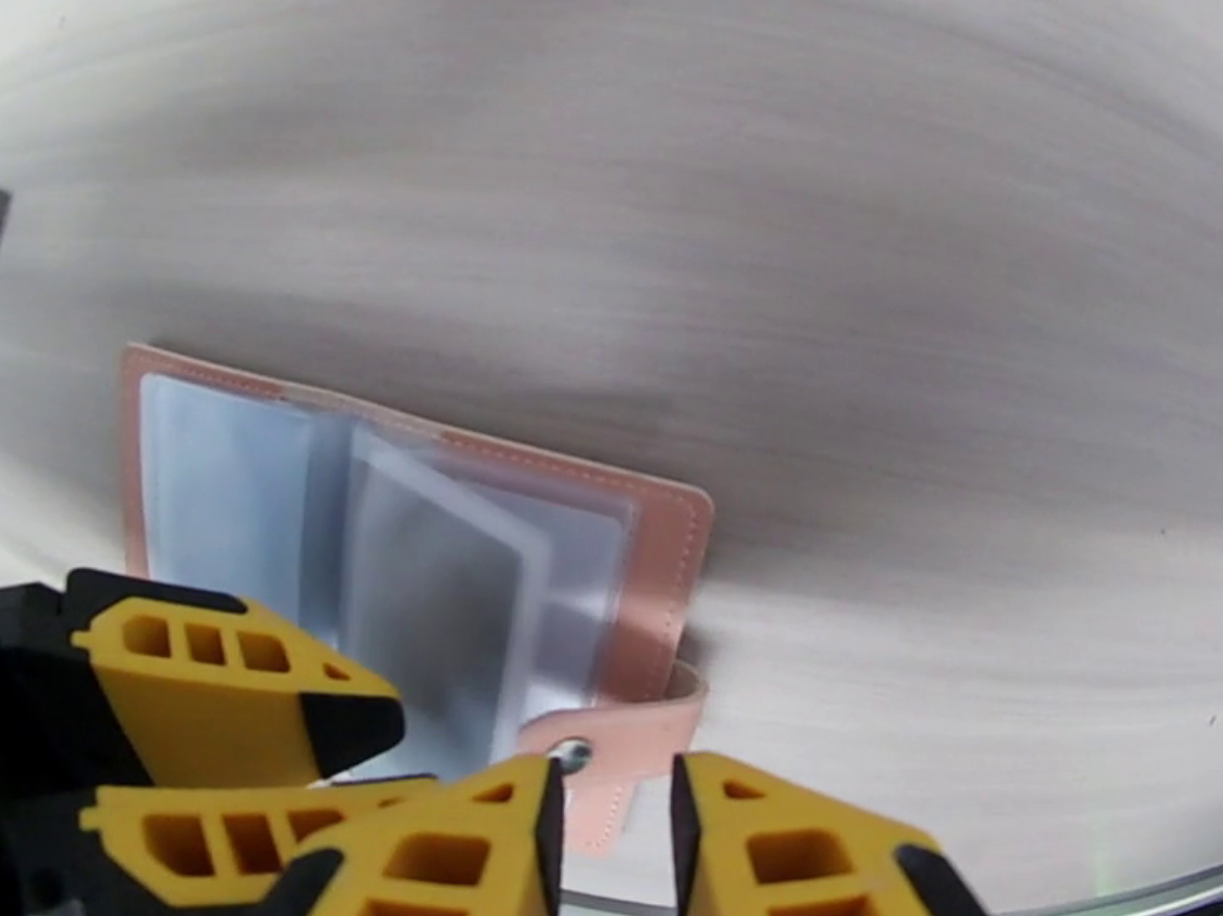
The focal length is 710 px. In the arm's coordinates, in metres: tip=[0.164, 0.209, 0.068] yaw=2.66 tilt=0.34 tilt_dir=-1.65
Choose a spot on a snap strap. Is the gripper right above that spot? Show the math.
Snap strap: pixel (608, 756)
Where the gripper would land: (678, 626)
Gap right in the picture ≈ -0.013 m
Gap up in the picture ≈ -0.023 m
Picture right, in the arm's axes = (cos(yaw), sin(yaw)) = (cos(2.66), sin(2.66)) = (-0.886, 0.463)
Picture up, in the arm's axes = (-sin(yaw), cos(yaw)) = (-0.463, -0.886)
Move = gap right × picture right + gap up × picture up = -0.013 × (-0.886, 0.463) + (-0.023) × (-0.463, -0.886) = (0.022, 0.014) m
Goal = tip + move = (0.164, 0.209) + (0.022, 0.014) = (0.186, 0.223) m
Length of the move = √(0.022² + 0.014²) = 0.026 m
Lined up (within 0.02 m)? 0.026 ≥ 0.02, so no
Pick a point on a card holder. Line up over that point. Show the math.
Card holder: pixel (674, 548)
Where the gripper would land: (678, 626)
Gap right in the picture ≈ -0.001 m
Gap up in the picture ≈ 0.017 m
Picture right, in the arm's axes = (cos(yaw), sin(yaw)) = (cos(2.66), sin(2.66)) = (-0.886, 0.463)
Picture up, in the arm's axes = (-sin(yaw), cos(yaw)) = (-0.463, -0.886)
Move = gap right × picture right + gap up × picture up = -0.001 × (-0.886, 0.463) + 0.017 × (-0.463, -0.886) = (-0.007, -0.016) m
Goal = tip + move = (0.164, 0.209) + (-0.007, -0.016) = (0.157, 0.193) m
Length of the move = √((-0.007)² + (-0.016)²) = 0.017 m
Lined up already (within 0.02 m)? 0.017 < 0.02, so yes
